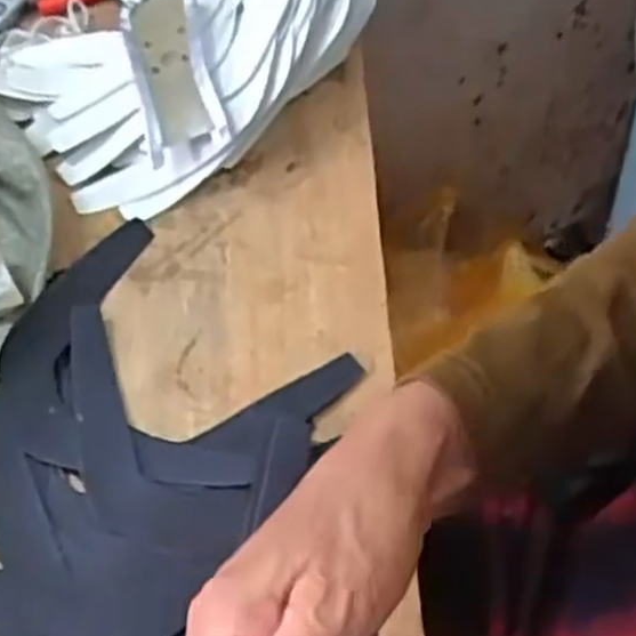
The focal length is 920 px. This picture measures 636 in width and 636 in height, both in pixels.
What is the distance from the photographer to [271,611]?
26.9 centimetres

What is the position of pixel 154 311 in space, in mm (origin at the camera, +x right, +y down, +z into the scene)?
(-88, -2, 488)

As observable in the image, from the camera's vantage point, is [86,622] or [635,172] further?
[635,172]

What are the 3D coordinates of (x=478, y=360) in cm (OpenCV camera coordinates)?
(5.6, 1.7, 33.6)

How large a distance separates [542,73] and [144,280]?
29.98 inches

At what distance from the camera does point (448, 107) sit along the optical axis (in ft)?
3.72

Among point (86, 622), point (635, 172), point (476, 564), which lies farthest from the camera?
point (635, 172)

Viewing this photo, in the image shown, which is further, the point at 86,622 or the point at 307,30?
the point at 307,30

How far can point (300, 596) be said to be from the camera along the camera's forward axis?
26.6 centimetres

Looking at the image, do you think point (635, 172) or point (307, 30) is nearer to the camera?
point (307, 30)

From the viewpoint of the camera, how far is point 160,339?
48.0 centimetres

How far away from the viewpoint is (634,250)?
1.269ft

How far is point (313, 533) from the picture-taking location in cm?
27.8

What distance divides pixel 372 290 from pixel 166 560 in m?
0.18

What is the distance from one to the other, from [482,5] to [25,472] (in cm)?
77.8

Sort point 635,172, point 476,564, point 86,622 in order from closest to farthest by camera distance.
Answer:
point 86,622
point 476,564
point 635,172

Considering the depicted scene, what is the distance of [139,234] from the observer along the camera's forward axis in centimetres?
51.0

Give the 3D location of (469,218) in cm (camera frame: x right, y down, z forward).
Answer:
(20.0, -12.6, 130.9)

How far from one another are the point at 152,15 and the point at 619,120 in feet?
2.65

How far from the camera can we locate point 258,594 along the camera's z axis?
269mm

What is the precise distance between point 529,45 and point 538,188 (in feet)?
0.79

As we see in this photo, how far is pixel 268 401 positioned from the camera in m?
0.46

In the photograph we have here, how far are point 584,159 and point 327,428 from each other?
2.958 ft
